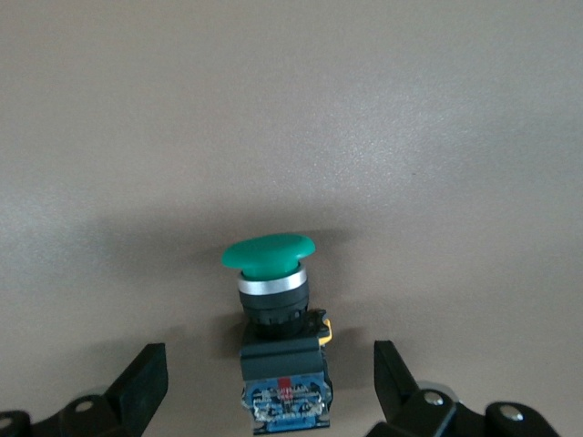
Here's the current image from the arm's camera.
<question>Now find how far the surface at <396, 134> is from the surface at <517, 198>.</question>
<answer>Somewhere around 6.3 cm.</answer>
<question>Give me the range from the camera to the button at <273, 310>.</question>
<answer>Roughly 14.2 cm.</answer>
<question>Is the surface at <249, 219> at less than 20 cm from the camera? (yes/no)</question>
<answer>Yes.</answer>
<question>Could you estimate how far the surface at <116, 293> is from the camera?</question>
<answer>16.6 cm, roughly.</answer>
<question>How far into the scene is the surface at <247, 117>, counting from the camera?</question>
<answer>It's about 15.9 cm away.</answer>
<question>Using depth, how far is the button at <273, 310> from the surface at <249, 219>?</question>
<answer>Around 4.4 cm, point to point.</answer>
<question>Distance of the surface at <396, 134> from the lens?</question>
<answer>Looks like 15.8 cm.</answer>
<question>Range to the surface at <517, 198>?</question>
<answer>Estimated at 15.9 cm.</answer>
